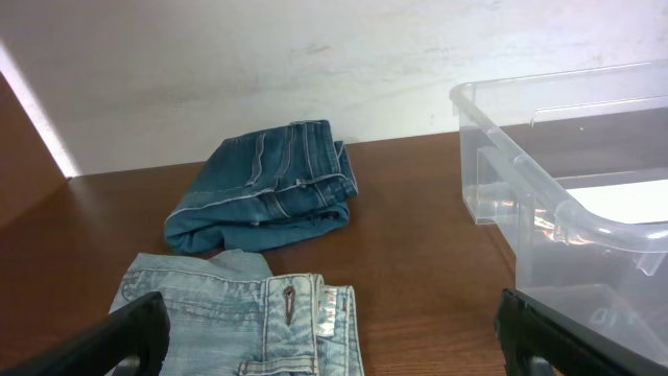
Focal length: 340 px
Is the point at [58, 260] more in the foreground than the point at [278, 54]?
yes
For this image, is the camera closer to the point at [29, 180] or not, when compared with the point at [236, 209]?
no
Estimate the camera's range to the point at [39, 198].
approx. 59.3 centimetres
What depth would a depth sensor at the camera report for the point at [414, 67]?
approx. 56.1 centimetres
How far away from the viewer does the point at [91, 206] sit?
approx. 54.8 centimetres
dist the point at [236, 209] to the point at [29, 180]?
approx. 46.7 centimetres
